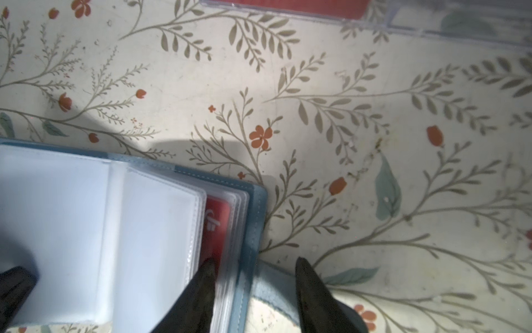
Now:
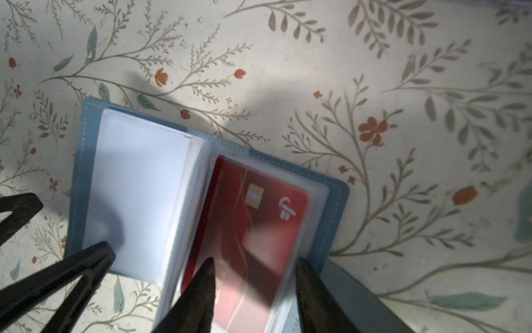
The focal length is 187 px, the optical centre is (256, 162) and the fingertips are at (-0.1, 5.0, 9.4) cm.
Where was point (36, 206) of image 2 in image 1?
out of view
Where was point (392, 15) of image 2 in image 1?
[264, 33]
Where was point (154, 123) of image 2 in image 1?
[61, 153]
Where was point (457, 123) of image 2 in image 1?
[324, 124]
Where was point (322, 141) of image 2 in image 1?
[221, 151]
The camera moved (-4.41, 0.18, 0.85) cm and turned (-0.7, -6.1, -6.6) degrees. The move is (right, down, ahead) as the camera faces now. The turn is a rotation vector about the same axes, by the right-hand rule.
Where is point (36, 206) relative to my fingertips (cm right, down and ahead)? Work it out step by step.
In image 1: out of view, so can't triangulate
Depth by eye ≈ 14.8 cm
Right of the camera ≈ -17.5 cm
Down from the camera ≈ 3.3 cm
From the fingertips = (right, down, depth) - fingertips = (-17.5, 3.3, 14.8) - (-0.1, 5.0, 9.4) = (-17.4, -1.7, 5.4) cm
If I closed now, would that point be between the fingertips? no
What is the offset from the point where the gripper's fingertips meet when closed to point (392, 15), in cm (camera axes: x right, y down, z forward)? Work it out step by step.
In image 1: (264, 33)
Lens distortion: small
Corrected for the turn = (264, 33) rotated by (0.7, 6.1, 6.6) degrees = (300, 31)
Parallax in x = 300 - 392 = -92 px
Pixels from centre = 300 - 256 = 44 px
Depth = (focal length × move right - pixels from centre × move ahead) / parallax = (187 × (-4.41) - 44 × 0.85) / (-92) = (-824.67 - 37.4) / (-92) = -862.07 / (-92) = 9.4 cm
Right of the camera ≈ 6.9 cm
Down from the camera ≈ -6.9 cm
From the fingertips = (right, down, depth) - fingertips = (6.9, -6.9, 9.4) - (-0.1, 5.0, 9.4) = (7.0, -11.9, 0.0) cm
If I closed now, would that point be between the fingertips? no
